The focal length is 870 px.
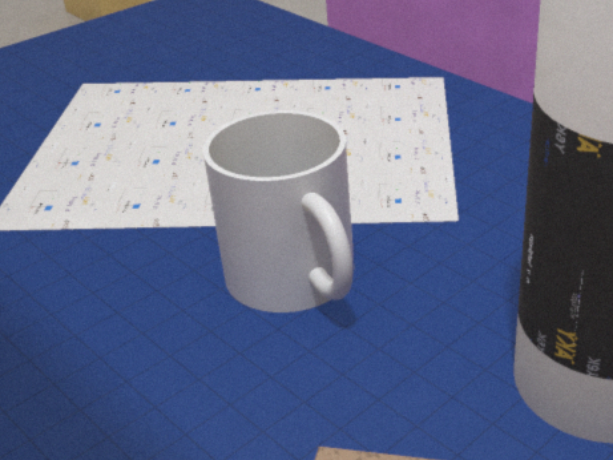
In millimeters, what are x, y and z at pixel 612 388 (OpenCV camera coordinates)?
(133, 70, 366)

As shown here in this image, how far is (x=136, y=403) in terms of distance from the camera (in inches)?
17.23

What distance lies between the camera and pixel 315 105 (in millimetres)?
685

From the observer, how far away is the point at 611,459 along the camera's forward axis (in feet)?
1.240

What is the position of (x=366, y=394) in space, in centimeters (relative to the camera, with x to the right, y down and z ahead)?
(2.9, 8.1, 42.7)

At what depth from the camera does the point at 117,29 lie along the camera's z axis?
841 mm

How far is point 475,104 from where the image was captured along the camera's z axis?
669 mm

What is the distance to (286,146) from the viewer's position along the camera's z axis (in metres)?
0.506

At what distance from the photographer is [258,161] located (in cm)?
50.9

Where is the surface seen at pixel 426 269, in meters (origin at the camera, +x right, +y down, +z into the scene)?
(0.070, 0.023, 0.504)

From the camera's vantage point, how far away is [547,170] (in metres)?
0.335

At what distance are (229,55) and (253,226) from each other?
0.360 meters

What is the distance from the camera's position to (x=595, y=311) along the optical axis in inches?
13.66
